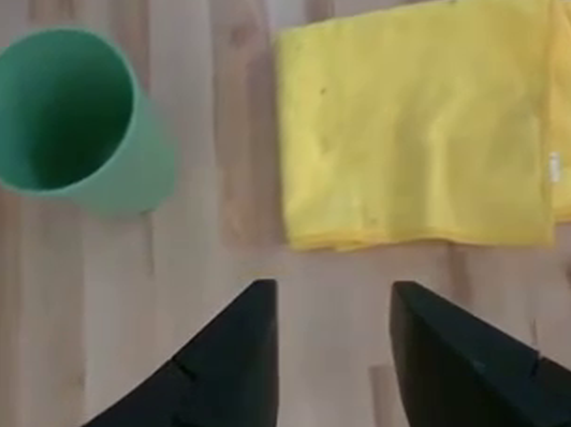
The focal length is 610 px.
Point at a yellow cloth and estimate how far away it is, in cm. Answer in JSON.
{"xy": [446, 100], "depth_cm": 39.1}
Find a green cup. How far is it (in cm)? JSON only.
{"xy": [66, 135], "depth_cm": 37.4}
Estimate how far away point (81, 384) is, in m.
0.387
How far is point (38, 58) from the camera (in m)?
0.320
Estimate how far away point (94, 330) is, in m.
0.394
